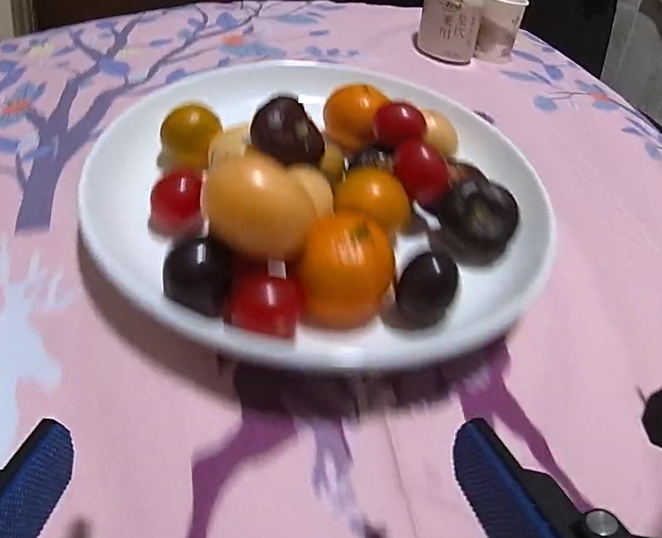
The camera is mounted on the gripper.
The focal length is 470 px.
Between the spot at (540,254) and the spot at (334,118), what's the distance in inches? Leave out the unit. 5.8
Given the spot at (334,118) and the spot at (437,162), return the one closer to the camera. spot at (437,162)
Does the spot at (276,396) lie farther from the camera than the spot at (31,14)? No
